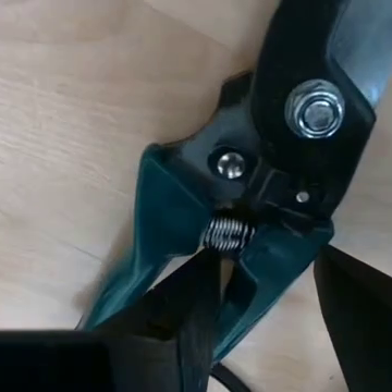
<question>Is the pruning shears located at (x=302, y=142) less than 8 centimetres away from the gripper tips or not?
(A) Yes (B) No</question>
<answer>A</answer>
